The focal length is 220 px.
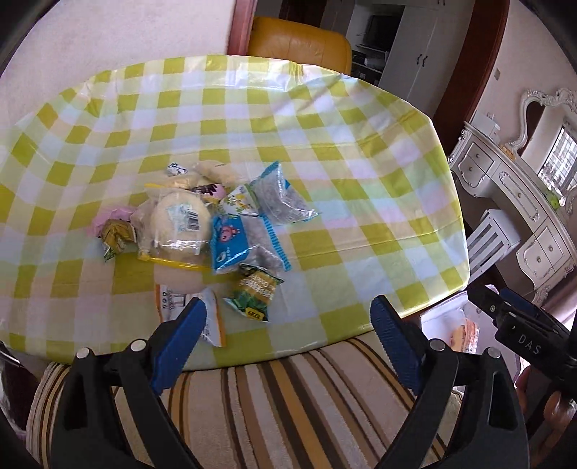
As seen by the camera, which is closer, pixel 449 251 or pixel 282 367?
pixel 282 367

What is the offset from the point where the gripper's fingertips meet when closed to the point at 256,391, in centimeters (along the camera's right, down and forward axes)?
(-2.5, 8.3, 1.1)

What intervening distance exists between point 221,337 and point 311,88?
0.606 m

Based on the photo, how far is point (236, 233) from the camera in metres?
0.212

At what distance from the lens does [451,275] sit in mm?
300

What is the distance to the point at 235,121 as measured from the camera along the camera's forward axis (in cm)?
43.7

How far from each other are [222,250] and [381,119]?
0.467 metres

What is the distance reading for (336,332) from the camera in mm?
215

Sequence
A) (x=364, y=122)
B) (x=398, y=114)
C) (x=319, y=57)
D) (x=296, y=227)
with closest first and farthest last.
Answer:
(x=296, y=227)
(x=398, y=114)
(x=364, y=122)
(x=319, y=57)

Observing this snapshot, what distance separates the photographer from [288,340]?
20.2cm

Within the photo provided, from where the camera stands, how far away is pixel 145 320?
0.585 feet

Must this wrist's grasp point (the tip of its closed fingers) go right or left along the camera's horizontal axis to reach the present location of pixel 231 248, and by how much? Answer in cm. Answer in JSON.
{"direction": "left", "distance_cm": 5.4}

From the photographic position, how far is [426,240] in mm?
338

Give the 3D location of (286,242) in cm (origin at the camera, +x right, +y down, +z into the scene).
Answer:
(-0.3, 0.3, 27.6)

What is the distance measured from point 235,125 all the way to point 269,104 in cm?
12.1

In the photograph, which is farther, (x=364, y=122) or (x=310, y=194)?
(x=364, y=122)

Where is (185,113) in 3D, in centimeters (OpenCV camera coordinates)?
(-23.8, -28.9, 40.9)

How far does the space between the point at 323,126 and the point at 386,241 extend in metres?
0.314

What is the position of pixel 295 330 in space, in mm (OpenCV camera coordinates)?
(6, 90, 209)

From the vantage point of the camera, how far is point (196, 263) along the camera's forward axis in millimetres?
210

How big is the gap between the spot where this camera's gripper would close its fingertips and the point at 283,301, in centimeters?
10.1

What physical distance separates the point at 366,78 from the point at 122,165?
275.4 cm

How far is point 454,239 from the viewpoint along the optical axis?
33.3 cm

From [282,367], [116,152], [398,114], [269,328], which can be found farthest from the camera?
[398,114]

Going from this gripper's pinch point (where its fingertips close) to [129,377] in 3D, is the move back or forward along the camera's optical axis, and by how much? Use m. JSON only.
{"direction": "back", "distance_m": 0.084}

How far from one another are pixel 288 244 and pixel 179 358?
0.211m

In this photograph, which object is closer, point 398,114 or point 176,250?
point 176,250
